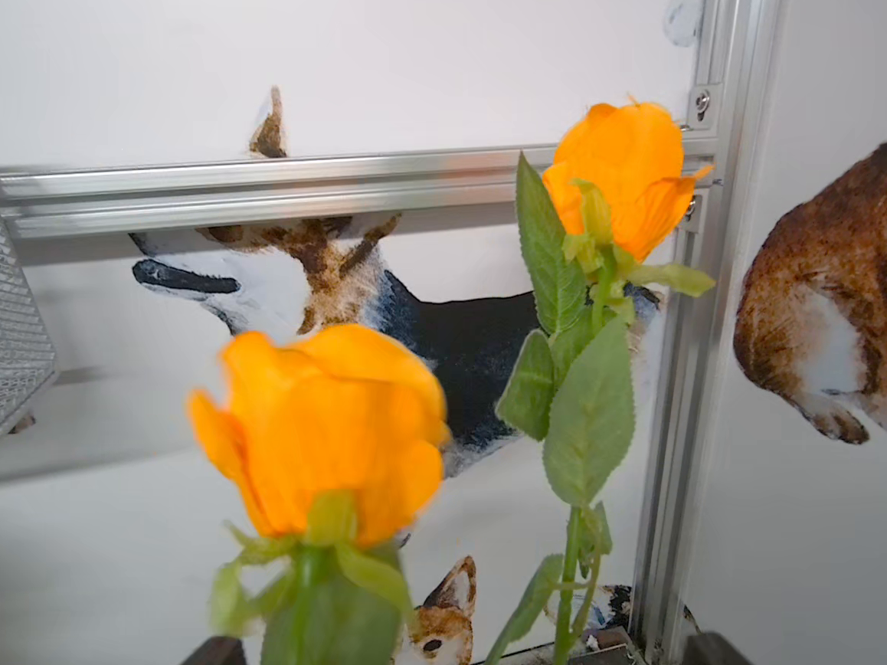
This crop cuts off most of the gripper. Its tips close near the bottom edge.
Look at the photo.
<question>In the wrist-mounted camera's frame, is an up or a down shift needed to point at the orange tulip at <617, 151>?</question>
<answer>up</answer>
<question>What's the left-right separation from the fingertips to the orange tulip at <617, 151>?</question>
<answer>right 5.5 cm</answer>
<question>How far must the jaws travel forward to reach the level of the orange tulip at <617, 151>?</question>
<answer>around 14.1 cm</answer>
